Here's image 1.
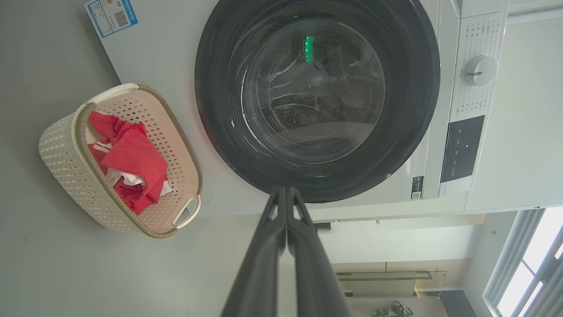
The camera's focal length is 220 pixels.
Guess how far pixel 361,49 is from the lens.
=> around 35.7 centimeters
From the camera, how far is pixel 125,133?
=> around 32.6 centimeters
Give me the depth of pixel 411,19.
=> around 28.9 centimeters
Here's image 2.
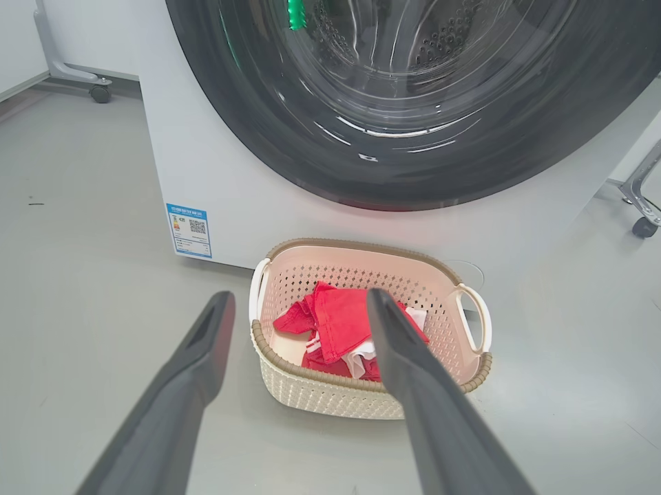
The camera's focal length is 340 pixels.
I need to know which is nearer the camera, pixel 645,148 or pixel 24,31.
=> pixel 24,31
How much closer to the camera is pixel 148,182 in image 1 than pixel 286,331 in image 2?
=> 16.9 centimeters
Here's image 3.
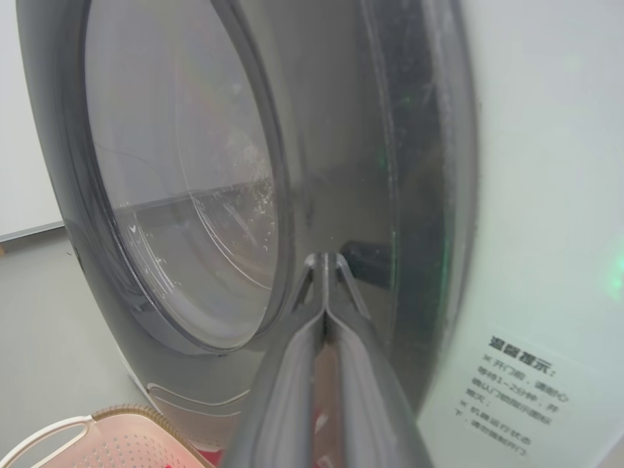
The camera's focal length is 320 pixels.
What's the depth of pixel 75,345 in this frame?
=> around 64.9 centimeters
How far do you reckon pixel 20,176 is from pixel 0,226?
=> around 14.2 centimeters
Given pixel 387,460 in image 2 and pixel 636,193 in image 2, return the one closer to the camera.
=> pixel 387,460 in image 2
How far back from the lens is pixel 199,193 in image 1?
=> around 44.4 centimeters
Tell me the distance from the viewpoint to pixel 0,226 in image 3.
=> around 81.9 centimeters
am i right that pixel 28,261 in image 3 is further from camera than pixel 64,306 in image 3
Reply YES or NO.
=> YES
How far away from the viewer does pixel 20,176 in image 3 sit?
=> around 83.5 centimeters
